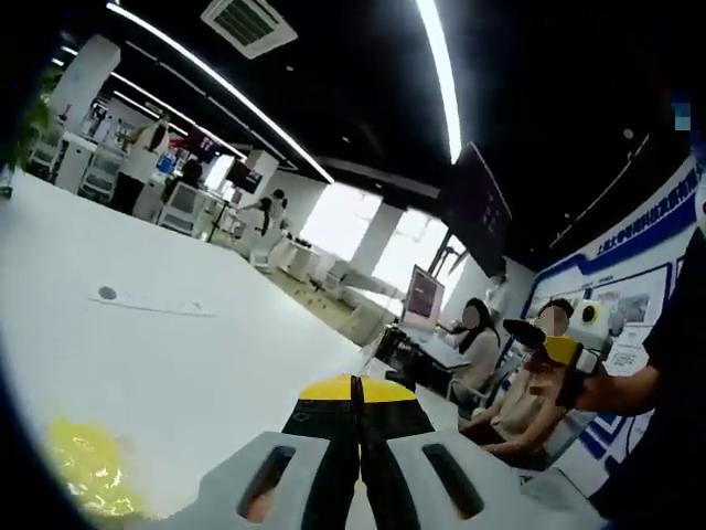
Can you estimate how far the white table at [167, 353] is from the spot at pixel [451, 199], in meters?
Answer: 0.85
does the spot at pixel [317, 91] sit further than 5.6 metres away from the lens
Answer: No.
What's nearer the camera in this picture, the spot at pixel [354, 261] or the white table at [167, 353]?
Answer: white table at [167, 353]
Depth of the spot at pixel [528, 407] from the viewer, in meters?
Answer: 0.59
If I drew a straight line from the spot at pixel [528, 407] to the spot at pixel [317, 91], how long would it be, in meters?
Answer: 3.67
What's the distance from my viewpoint to the spot at pixel [348, 180], in meters?
Answer: 5.61
